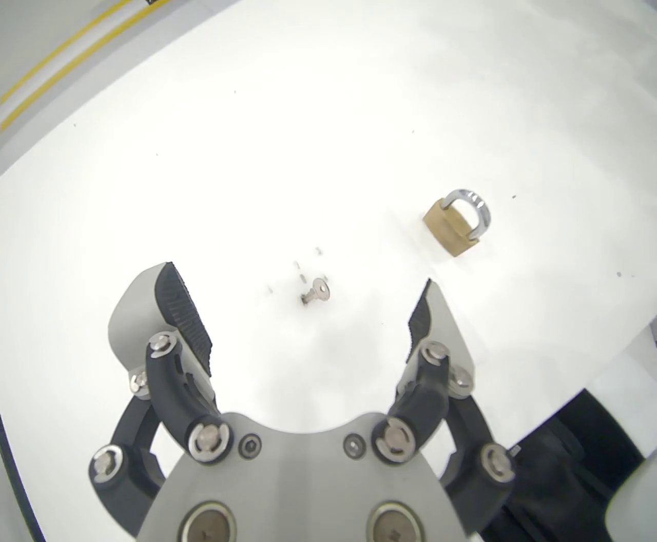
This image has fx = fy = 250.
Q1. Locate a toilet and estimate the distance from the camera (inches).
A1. No toilet in view, so I can't say.

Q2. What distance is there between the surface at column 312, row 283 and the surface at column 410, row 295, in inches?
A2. 3.3 in

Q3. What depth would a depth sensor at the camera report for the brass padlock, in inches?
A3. 7.4 in

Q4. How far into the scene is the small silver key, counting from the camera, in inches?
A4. 8.4 in

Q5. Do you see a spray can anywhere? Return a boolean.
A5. false

